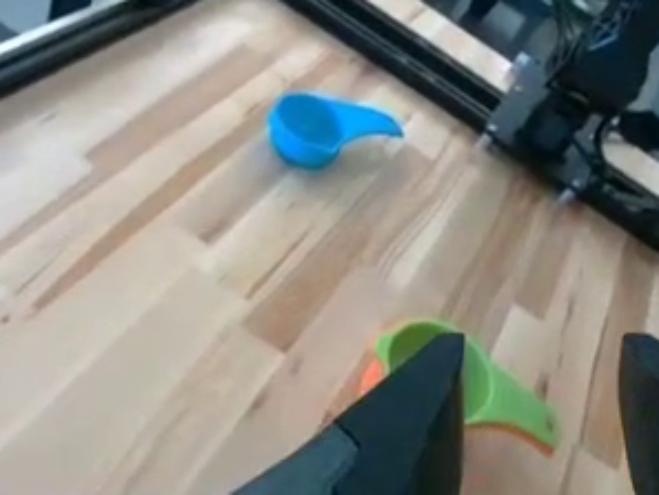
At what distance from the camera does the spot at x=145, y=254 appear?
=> 532 mm
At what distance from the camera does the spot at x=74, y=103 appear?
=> 600 mm
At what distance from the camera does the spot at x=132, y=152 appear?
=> 589 mm
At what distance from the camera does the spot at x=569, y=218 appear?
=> 737 mm
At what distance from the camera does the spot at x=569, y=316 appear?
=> 638 mm
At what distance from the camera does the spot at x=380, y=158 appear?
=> 690 mm
